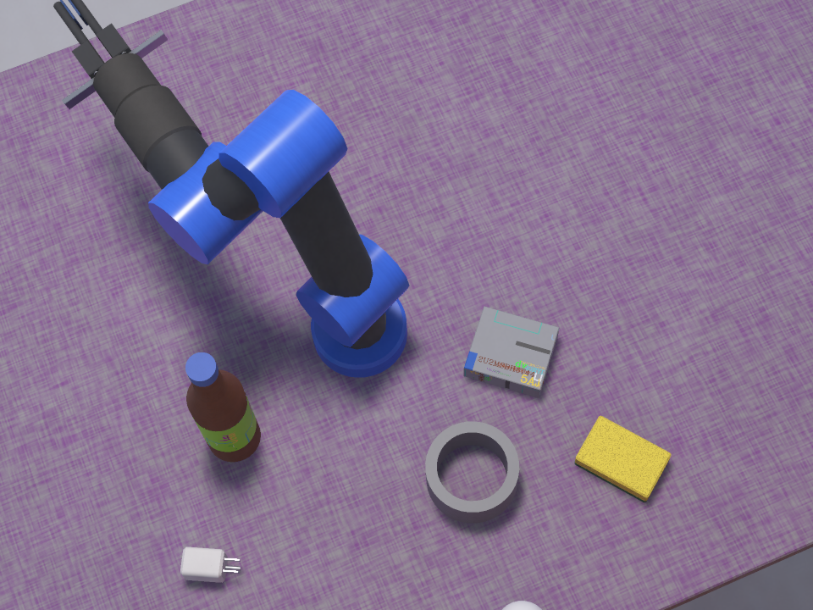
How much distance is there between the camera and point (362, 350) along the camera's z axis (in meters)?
1.666

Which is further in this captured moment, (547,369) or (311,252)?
(547,369)

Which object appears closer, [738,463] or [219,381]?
[219,381]

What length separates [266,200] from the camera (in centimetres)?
138.7

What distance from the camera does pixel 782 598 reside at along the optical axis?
8.091ft

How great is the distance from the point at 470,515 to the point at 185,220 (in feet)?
1.469

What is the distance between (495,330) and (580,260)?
14.3 cm

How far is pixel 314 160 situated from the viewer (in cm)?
137.6

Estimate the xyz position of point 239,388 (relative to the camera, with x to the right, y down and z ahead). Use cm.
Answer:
(-17.2, 8.6, 153.5)

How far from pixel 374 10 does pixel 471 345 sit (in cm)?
47.4

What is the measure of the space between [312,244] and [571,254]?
392mm

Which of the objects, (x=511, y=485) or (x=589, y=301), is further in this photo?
(x=589, y=301)

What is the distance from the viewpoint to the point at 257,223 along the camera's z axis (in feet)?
5.799

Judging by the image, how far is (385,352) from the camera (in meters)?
1.664

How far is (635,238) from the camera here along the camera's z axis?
5.720ft

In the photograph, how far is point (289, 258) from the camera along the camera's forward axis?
1.749 metres

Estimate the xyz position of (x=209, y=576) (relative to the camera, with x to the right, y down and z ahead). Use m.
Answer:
(-0.208, 0.287, 1.581)
